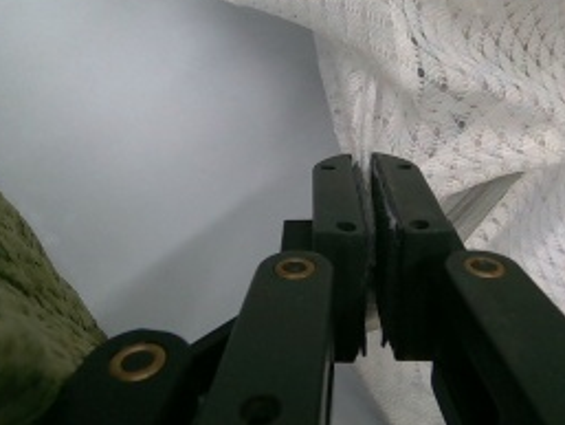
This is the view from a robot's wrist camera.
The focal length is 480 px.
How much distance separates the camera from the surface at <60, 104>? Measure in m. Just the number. 0.165
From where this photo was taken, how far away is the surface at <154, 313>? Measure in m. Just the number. 0.144
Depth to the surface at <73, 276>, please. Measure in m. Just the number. 0.145
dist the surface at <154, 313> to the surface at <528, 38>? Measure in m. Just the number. 0.144
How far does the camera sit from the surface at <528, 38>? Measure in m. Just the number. 0.144
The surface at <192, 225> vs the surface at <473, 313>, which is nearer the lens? surface at <473, 313>
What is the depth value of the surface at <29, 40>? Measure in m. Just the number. 0.172
